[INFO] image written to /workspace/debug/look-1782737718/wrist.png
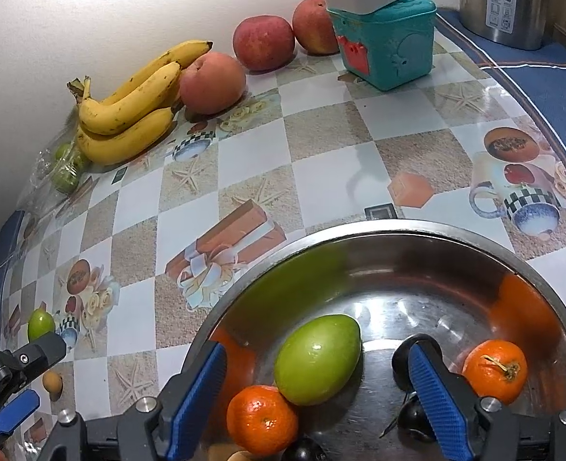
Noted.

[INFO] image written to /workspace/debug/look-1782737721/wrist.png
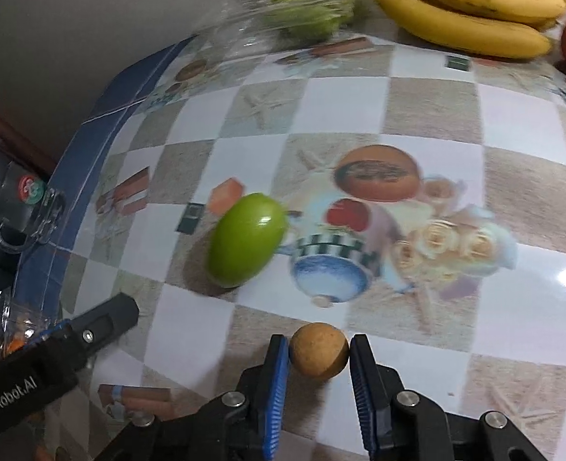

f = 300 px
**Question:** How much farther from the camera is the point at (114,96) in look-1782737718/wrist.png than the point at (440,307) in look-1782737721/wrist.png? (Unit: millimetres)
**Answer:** 194 millimetres

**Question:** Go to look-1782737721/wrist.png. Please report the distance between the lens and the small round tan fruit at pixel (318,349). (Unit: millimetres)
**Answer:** 114 millimetres

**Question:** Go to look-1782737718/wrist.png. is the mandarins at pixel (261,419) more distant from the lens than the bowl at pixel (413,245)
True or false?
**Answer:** false

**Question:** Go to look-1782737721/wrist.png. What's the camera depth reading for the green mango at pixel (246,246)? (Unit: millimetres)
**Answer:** 150 millimetres

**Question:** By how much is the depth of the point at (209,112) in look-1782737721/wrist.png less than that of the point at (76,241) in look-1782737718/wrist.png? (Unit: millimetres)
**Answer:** 47 millimetres

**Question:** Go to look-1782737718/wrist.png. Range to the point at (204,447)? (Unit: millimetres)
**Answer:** 140 millimetres

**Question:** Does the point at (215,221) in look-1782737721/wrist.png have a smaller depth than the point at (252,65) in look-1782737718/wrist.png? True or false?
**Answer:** true

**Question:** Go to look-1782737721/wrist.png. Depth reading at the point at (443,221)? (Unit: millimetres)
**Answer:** 144 millimetres

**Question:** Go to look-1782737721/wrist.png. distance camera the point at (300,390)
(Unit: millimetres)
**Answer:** 139 millimetres

